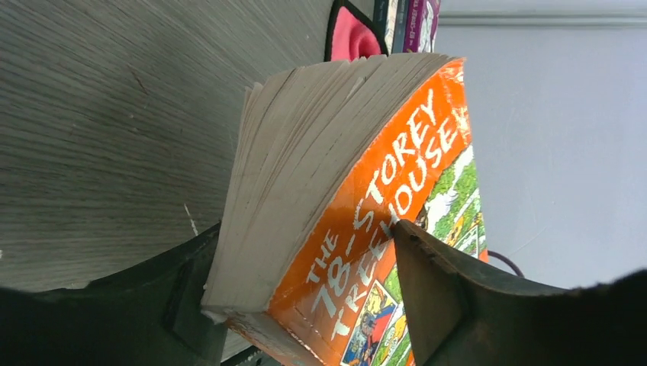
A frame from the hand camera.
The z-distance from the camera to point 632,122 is 72.5 cm.
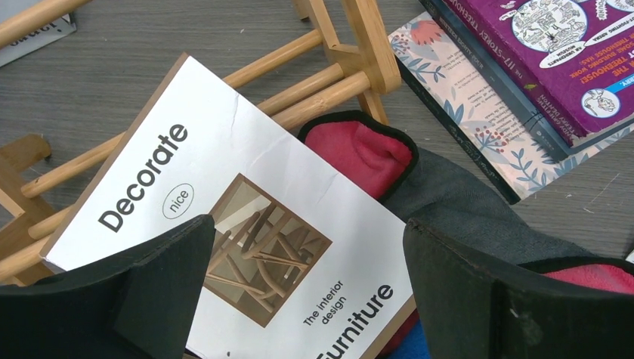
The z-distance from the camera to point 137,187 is 19.9 cm.
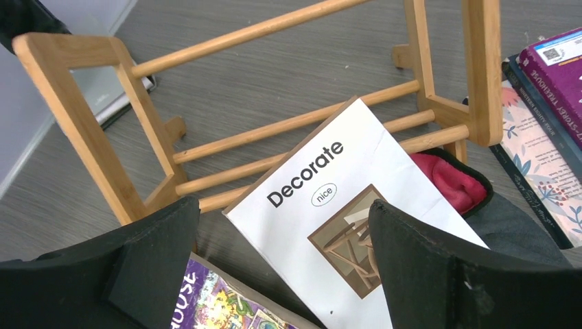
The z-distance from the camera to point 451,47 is 42.4 cm.
